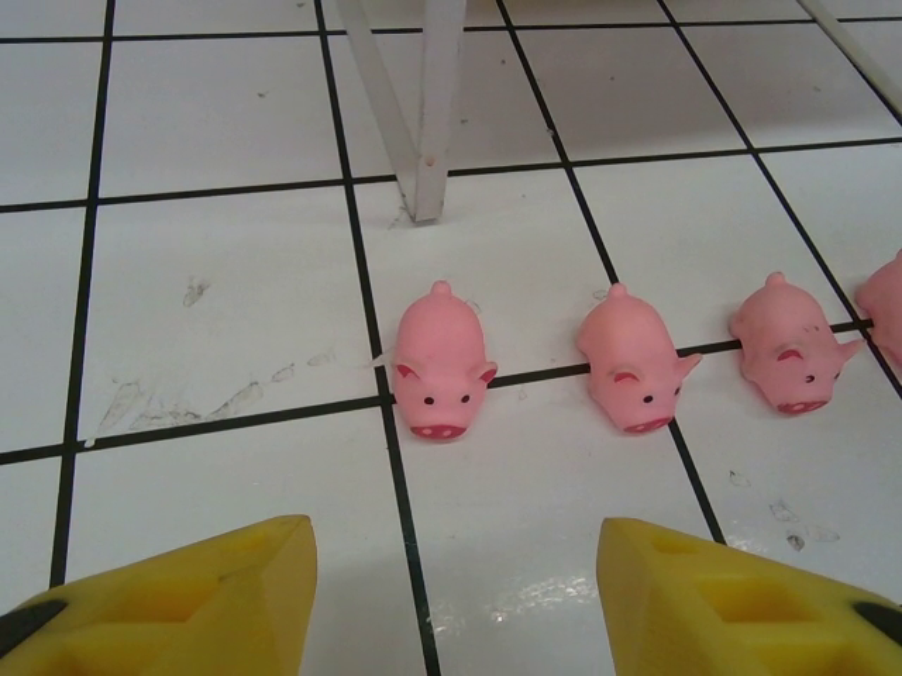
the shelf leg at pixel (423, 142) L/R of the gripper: left
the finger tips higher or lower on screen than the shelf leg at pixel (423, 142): lower
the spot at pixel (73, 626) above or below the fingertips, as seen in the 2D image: below
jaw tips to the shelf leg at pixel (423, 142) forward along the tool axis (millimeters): 131
